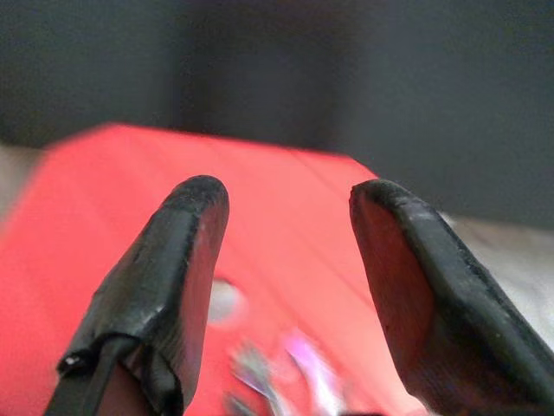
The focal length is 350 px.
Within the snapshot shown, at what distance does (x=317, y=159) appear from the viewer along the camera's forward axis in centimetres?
28.0

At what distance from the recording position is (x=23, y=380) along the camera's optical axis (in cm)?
15.2

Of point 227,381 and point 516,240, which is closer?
point 227,381

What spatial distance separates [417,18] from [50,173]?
0.336m

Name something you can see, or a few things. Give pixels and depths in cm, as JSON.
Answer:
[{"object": "keys", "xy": [255, 371], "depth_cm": 16.6}]

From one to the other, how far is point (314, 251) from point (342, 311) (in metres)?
0.041

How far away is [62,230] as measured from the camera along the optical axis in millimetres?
203

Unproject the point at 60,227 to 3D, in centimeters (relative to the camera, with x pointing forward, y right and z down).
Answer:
(20.4, -12.6, 1.5)

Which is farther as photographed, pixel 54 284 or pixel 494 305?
pixel 54 284

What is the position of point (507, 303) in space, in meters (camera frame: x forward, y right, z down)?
(0.057, 0.038, 0.017)

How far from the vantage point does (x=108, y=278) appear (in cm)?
6.1

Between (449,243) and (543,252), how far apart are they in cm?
96.9

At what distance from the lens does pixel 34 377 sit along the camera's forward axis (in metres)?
0.153

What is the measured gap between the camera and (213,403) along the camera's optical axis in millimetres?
155

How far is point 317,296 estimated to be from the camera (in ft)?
0.653

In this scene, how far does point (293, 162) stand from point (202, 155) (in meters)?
0.069

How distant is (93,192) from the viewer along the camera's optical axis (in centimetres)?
22.4

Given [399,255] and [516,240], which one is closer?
[399,255]
